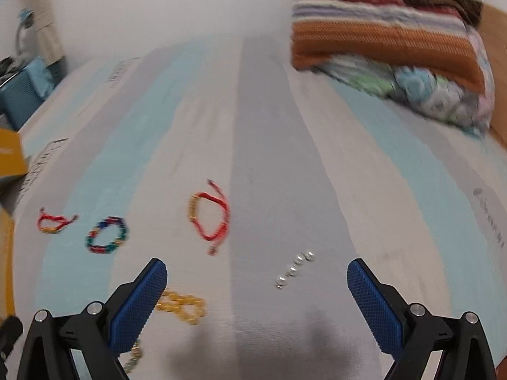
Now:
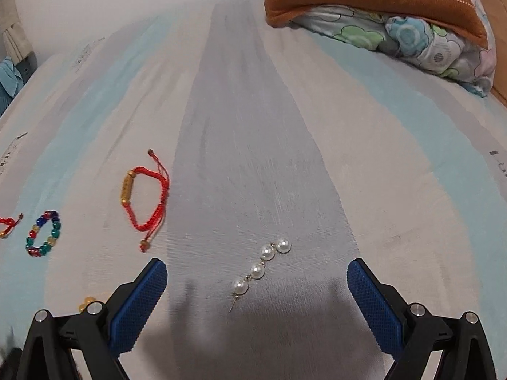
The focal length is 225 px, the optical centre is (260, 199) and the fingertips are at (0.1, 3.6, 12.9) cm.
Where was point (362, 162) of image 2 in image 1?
[366, 201]
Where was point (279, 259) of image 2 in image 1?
[307, 265]
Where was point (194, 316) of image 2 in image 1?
[249, 301]
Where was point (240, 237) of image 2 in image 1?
[280, 248]
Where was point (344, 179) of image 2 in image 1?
[353, 213]
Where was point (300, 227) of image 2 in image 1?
[321, 244]
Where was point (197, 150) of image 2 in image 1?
[247, 184]
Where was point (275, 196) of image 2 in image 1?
[304, 221]
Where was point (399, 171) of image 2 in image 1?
[393, 209]
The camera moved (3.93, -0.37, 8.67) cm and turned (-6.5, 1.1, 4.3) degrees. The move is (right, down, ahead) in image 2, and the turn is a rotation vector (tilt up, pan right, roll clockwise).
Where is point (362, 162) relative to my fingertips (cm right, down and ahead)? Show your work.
Same point in image 1: (366, 201)
Lens distortion: small
Without the rotation = (366, 201) rotated by (6.5, -1.1, -4.3) degrees = (360, 168)
Disparity in y = 168 − 162 = 6 px, too small to triangulate
Depth ≈ 21.8 cm
Right of the camera ≈ 10.8 cm
Down from the camera ≈ -3.9 cm
Offset = (right, down, depth) − fingertips = (10.8, -3.9, 21.8) − (0.1, 3.6, 12.9) = (10.7, -7.5, 8.9) cm
Between the fingers? no
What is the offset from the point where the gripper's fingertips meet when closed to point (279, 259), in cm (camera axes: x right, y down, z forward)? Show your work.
Same point in image 1: (307, 265)
Lens distortion: too large to triangulate
Depth ≈ 16.4 cm
Right of the camera = (x − centre x) × depth / focal length = (279 − 260) × 16.4 / 225 = 1.4 cm
Down from the camera = (y − centre y) × depth / focal length = (259 − 199) × 16.4 / 225 = 4.4 cm
Offset = (right, down, depth) − fingertips = (1.4, 4.4, 16.4) − (0.1, 3.6, 12.9) = (1.3, 0.8, 3.5) cm
Between the fingers? no
